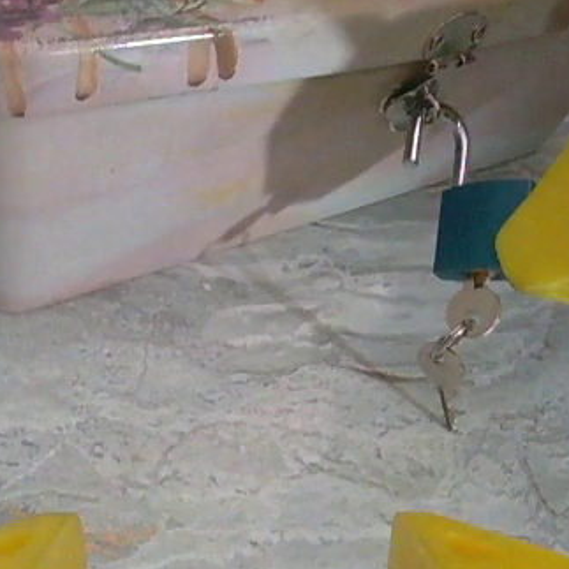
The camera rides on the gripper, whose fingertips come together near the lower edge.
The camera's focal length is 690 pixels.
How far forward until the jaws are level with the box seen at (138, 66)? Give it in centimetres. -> 7.0
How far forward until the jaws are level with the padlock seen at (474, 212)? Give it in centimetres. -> 10.2
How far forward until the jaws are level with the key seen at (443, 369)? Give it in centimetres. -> 11.2
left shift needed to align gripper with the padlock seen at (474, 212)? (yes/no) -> No
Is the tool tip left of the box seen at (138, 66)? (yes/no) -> No
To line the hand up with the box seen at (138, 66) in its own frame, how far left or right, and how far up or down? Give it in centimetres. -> 1.9 left, then 5.4 up
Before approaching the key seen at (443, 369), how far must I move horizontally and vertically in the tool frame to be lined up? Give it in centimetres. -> 6.3 right, then 4.1 down
